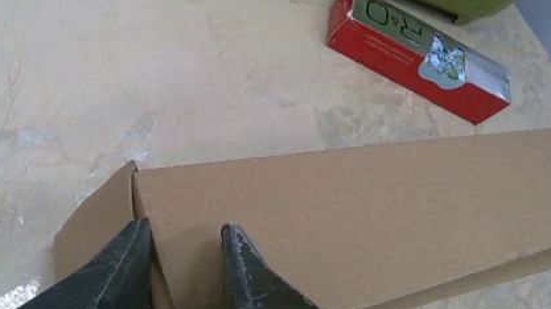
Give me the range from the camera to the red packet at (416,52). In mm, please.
468 mm

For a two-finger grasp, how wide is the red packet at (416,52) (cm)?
6.1 cm

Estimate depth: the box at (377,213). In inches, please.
7.5 in

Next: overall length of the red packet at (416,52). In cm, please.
19.3 cm

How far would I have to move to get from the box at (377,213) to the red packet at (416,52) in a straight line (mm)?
325 mm

